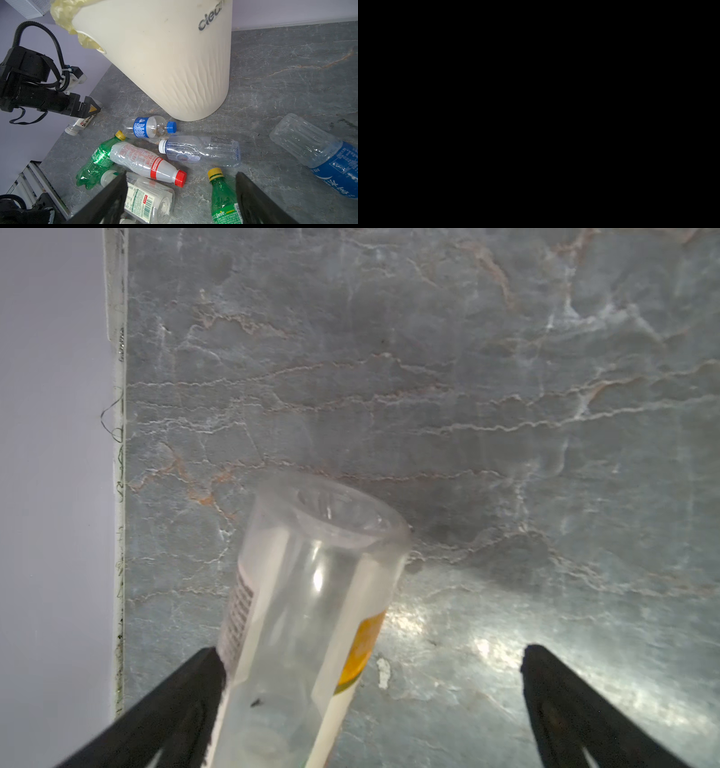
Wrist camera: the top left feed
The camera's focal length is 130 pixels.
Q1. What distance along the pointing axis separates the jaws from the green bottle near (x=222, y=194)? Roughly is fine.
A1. 3 in.

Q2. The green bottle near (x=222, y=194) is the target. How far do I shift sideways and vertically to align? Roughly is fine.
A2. Right 3 in, down 5 in.

